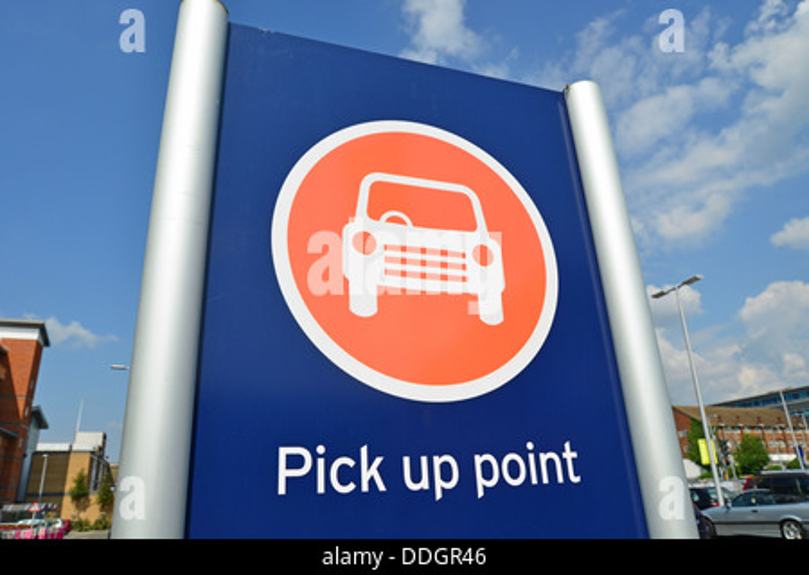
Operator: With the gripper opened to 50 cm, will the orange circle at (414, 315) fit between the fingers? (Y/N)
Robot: N
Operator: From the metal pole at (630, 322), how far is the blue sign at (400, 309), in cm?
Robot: around 72.2 cm
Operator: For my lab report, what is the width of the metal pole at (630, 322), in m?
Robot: around 0.111 m
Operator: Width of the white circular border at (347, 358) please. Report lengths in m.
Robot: around 0.809 m
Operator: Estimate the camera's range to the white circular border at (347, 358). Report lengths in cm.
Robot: around 164.4 cm
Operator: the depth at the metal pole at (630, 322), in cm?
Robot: around 191.5 cm
